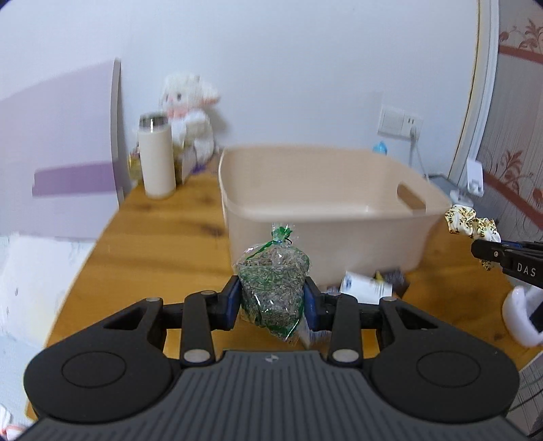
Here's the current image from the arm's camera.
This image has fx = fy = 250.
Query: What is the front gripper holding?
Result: A shiny, clear-looking bundle with green in it
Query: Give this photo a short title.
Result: Robot grippers at a wooden desk
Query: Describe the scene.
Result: Black robot grippers are working at a wooden desk with a large white open container on it. A white cylinder with a grey top and a pale plush-looking item stand toward the back left, and several small items lie in front of the container. The wall behind is pale, with a window area and patterned decoration at the right.
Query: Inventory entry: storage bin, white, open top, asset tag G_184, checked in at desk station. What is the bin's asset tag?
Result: The bin's asset tag is G_184.
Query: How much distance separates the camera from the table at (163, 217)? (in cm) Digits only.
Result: 40.3
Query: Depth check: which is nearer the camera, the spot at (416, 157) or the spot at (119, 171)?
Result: spot at (119, 171)
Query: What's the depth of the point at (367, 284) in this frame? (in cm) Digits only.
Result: 26.3
